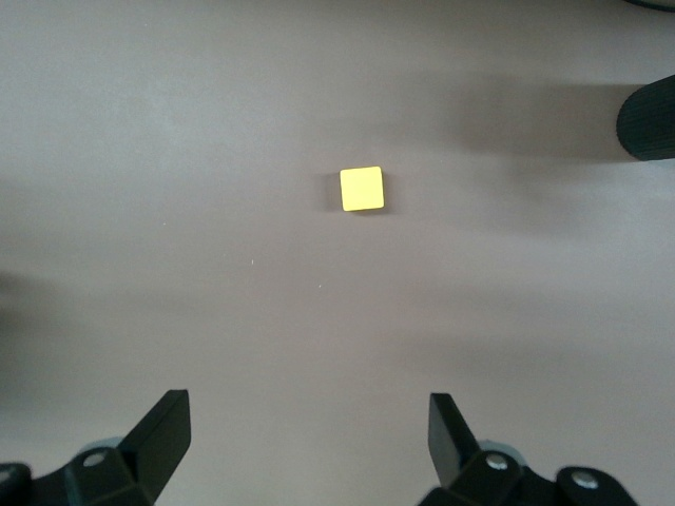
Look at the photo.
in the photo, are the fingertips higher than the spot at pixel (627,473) yes
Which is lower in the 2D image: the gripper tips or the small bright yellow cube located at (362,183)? the gripper tips
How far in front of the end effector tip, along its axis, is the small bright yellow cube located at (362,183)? around 0.341 metres
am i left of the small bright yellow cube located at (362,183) yes
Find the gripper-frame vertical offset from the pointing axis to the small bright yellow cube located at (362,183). up by 0.106 metres
